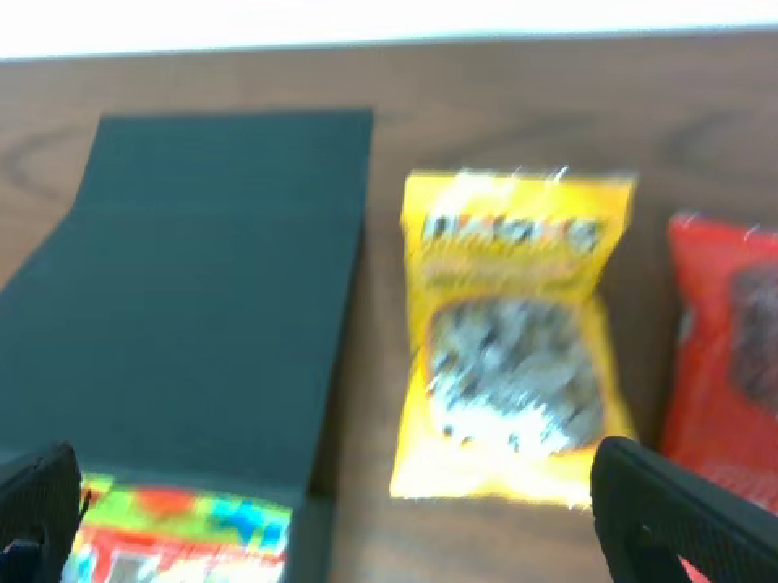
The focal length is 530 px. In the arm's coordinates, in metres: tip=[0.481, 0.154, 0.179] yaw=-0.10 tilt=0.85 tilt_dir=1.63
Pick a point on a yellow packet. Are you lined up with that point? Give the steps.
Yellow packet: at (514, 405)
Going straight down, the gripper lands at: (395, 504)
Error right in the picture ≈ 0.059 m
Error up in the picture ≈ 0.042 m
Picture right, in the arm's axes = (cos(yaw), sin(yaw)) = (cos(-0.10), sin(-0.10)) = (0.995, -0.100)
Picture up, in the arm's axes = (-sin(yaw), cos(yaw)) = (0.100, 0.995)
Move = error right × picture right + error up × picture up = 0.059 × (0.995, -0.100) + 0.042 × (0.100, 0.995) = (0.063, 0.036) m
Target = tip + move = (0.481, 0.154) + (0.063, 0.036) = (0.544, 0.190) m
Distance to move = √(0.063² + 0.036²) = 0.073 m
Lined up (within 0.02 m)? 0.073 ≥ 0.02, so no
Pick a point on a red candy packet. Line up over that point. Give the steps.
Red candy packet: at (759, 420)
Going straight down, the gripper lands at: (395, 504)
Error right in the picture ≈ 0.158 m
Error up in the picture ≈ 0.032 m
Picture right, in the arm's axes = (cos(yaw), sin(yaw)) = (cos(-0.10), sin(-0.10)) = (0.995, -0.100)
Picture up, in the arm's axes = (-sin(yaw), cos(yaw)) = (0.100, 0.995)
Move = error right × picture right + error up × picture up = 0.158 × (0.995, -0.100) + 0.032 × (0.100, 0.995) = (0.160, 0.016) m
Target = tip + move = (0.481, 0.154) + (0.160, 0.016) = (0.641, 0.170) m
Distance to move = √(0.160² + 0.016²) = 0.161 m
Lined up already (within 0.02 m)? 0.161 ≥ 0.02, so no
